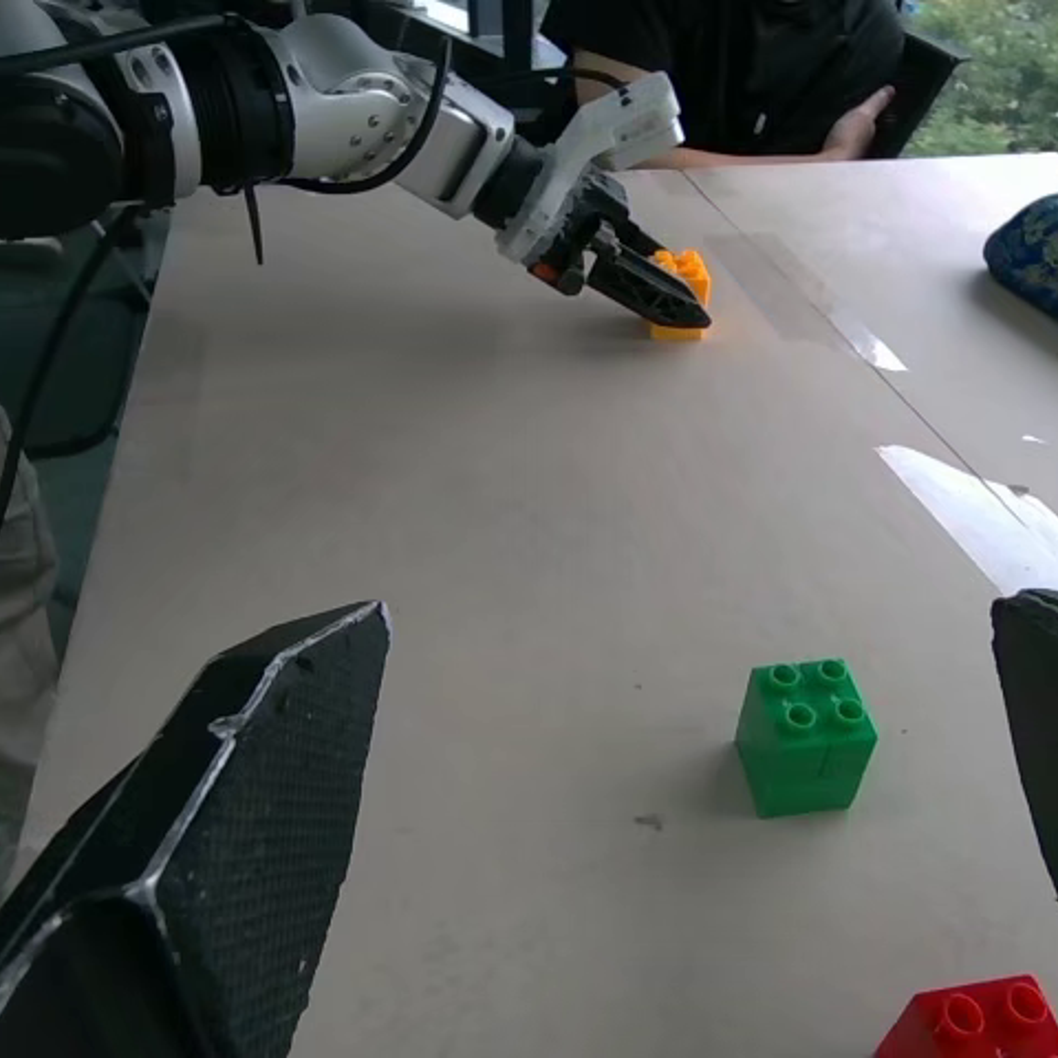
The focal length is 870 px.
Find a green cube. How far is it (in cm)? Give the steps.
Location: (805, 737)
Endpoints: (799, 664), (813, 809)
Apparent size = sqrt((813 - 799)**2 + (809 - 664)**2) = 146 px
Real size ~ 4.6 cm
Depth = focal length * real size / apparent size = 870 * 4.6 / 146 = 27.4 cm
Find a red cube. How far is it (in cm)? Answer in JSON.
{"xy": [992, 1019], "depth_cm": 19.2}
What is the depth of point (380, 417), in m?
0.424
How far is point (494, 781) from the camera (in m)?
0.278
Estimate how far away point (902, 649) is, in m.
0.334
